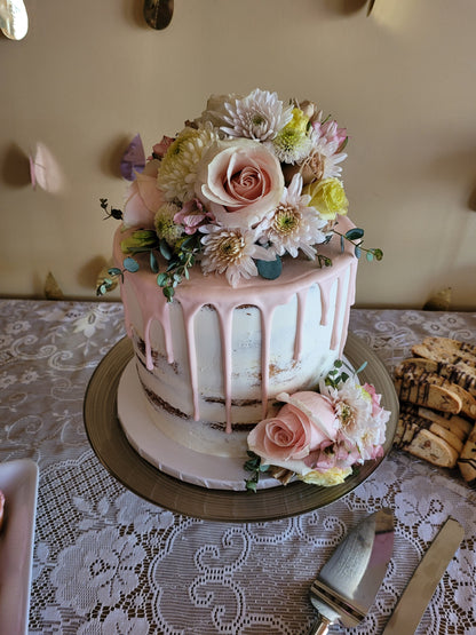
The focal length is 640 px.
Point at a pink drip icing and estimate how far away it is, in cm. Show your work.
Position in the image: (224, 315)
Edge pixels: (126, 326), (352, 299)
Apparent size = sqrt((352 - 126)^2 + (326 - 299)^2) = 228 px
True size ≈ 18.3 cm
Distance = focal length * true size / apparent size = 640 * 18.3 / 228 = 51.4 cm
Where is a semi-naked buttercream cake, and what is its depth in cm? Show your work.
Position in the image: (247, 288)
Edge pixels: (220, 96), (271, 463)
Apparent size = sqrt((271 - 220)^2 + (463 - 96)^2) = 371 px
True size ≈ 30.9 cm
Distance = focal length * true size / apparent size = 640 * 30.9 / 371 = 53.3 cm
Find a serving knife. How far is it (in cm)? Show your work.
Position in the image: (425, 580)
Edge pixels: (395, 634), (458, 522)
Apparent size = sqrt((458 - 395)^2 + (634 - 522)^2) = 129 px
True size ≈ 11.7 cm
Distance = focal length * true size / apparent size = 640 * 11.7 / 129 = 58.0 cm
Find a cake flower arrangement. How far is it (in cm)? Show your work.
Position in the image: (237, 193)
Edge pixels: (97, 287), (344, 145)
Apparent size = sqrt((344 - 97)^2 + (287 - 145)^2) = 285 px
True size ≈ 22.9 cm
Distance = focal length * true size / apparent size = 640 * 22.9 / 285 = 51.4 cm
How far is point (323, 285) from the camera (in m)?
0.53
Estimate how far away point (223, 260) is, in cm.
50.6
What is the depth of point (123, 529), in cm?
61.7
